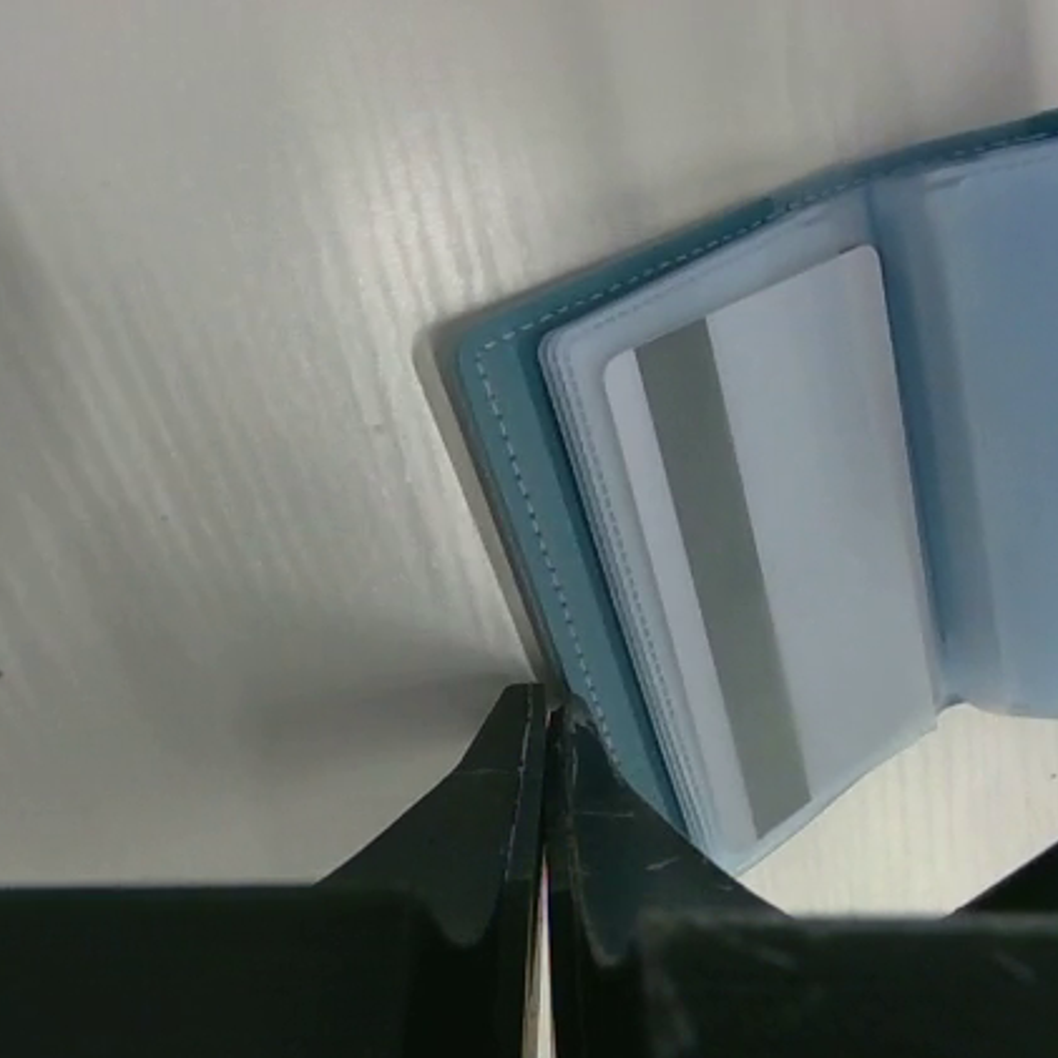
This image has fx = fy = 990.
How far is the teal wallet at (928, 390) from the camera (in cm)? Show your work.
Actual size ~ 9.6 cm
Endpoints: (875, 161), (1003, 709)
Size in the image = sqrt((1003 - 875)**2 + (709 - 161)**2) = 563 px
Distance from the camera = focal length * actual size / size in the image = 990 * 9.6 / 563 = 16.9 cm
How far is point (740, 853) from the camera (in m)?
0.165
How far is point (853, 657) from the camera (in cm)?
16.6
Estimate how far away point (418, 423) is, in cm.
13.3
